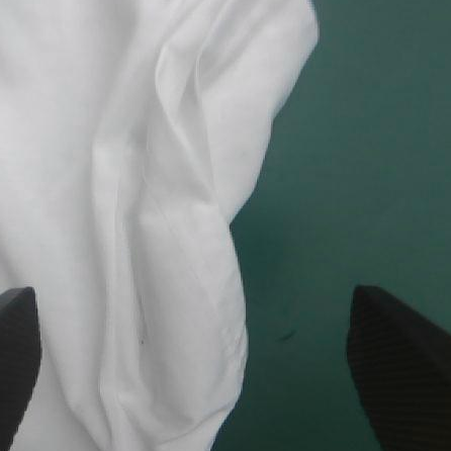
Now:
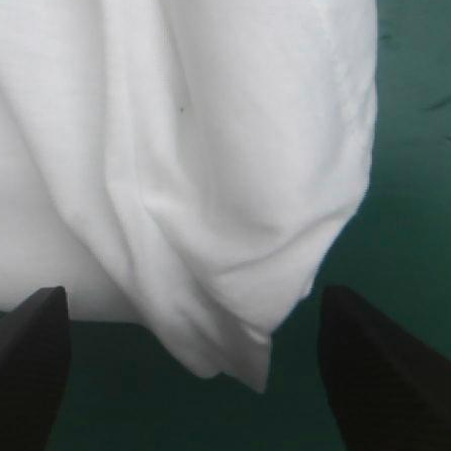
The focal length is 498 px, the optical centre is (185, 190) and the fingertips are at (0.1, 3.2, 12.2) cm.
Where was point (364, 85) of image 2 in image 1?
[238, 335]
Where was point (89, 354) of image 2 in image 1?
out of view
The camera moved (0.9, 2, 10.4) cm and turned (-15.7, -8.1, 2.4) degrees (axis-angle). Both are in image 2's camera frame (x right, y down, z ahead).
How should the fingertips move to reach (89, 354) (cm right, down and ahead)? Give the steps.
In image 1: out of view, so can't triangulate
Depth ≈ 17.1 cm
Right of the camera = (x - centre x) · depth / focal length = (89 - 185) · 17.1 / 498 = -3.3 cm
Down from the camera = (y - centre y) · depth / focal length = (354 - 190) · 17.1 / 498 = 5.6 cm
From the fingertips = (right, down, depth) - fingertips = (-3.3, 5.6, 17.1) - (0.1, 3.2, 12.2) = (-3.4, 2.4, 4.9) cm
Is that point where the fingertips would close? no
